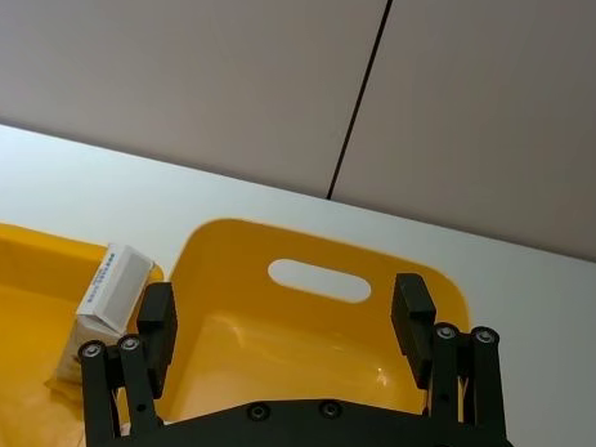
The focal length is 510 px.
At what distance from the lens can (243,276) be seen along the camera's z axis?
0.393m

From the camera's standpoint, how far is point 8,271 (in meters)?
0.392

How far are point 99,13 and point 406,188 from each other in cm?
34.4

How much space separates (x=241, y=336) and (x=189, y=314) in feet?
0.162

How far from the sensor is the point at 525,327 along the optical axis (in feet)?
1.655

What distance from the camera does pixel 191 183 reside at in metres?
0.550

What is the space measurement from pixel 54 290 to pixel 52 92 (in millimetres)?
232

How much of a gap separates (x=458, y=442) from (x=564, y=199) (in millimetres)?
478

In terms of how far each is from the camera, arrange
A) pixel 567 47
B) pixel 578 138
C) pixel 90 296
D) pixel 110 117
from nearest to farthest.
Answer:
1. pixel 90 296
2. pixel 567 47
3. pixel 578 138
4. pixel 110 117

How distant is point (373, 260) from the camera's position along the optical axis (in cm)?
36.3

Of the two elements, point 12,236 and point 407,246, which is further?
point 407,246

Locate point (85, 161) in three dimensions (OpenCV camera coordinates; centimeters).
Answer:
(-23.0, -6.7, 53.6)

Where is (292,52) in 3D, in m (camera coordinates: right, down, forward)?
(-0.005, -0.150, 0.450)

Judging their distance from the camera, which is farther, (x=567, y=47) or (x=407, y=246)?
(x=407, y=246)

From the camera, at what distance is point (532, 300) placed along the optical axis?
20.88 inches

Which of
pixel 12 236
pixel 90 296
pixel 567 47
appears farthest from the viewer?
pixel 567 47

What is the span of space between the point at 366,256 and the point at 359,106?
180mm

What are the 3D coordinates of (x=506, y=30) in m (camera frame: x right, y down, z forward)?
(0.162, -0.151, 0.410)

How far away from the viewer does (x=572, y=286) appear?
0.557m

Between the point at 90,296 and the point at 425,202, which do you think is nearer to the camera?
the point at 90,296

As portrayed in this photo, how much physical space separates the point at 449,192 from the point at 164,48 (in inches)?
12.59

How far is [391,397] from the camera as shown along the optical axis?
411 mm

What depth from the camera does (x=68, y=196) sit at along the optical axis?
500 mm
